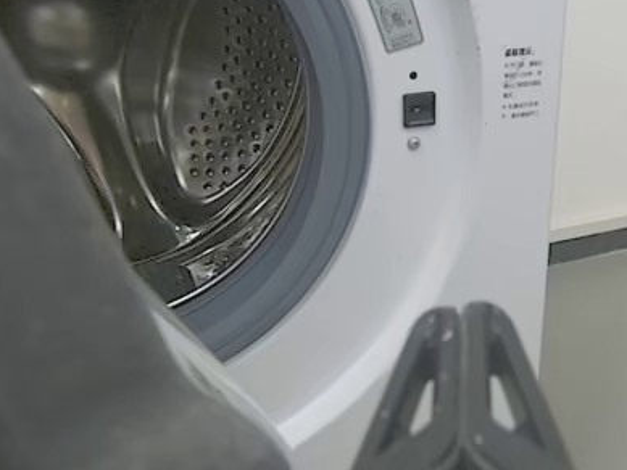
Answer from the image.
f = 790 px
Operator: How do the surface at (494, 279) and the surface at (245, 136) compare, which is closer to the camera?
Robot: the surface at (494, 279)
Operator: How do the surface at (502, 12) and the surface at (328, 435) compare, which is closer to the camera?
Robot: the surface at (502, 12)
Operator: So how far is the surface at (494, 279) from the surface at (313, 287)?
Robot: roughly 0.127 m
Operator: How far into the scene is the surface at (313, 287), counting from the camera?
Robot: roughly 0.542 m
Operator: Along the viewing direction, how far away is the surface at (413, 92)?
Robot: roughly 0.505 m
